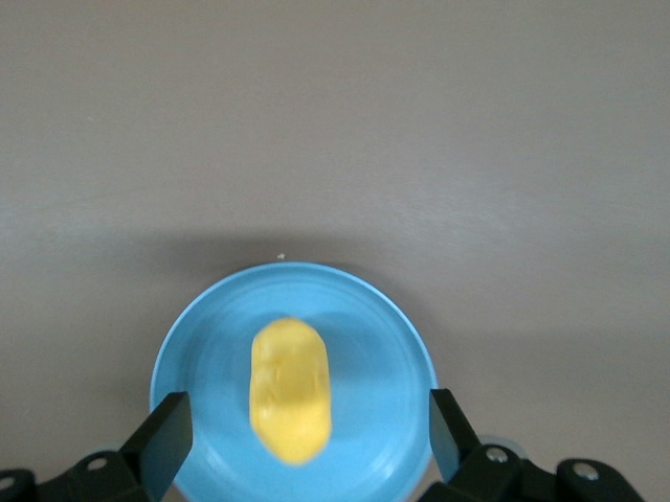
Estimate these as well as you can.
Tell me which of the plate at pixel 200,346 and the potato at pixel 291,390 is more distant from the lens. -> plate
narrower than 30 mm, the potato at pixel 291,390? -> No.
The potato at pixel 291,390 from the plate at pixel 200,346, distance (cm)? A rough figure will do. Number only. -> 8
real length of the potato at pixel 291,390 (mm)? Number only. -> 91
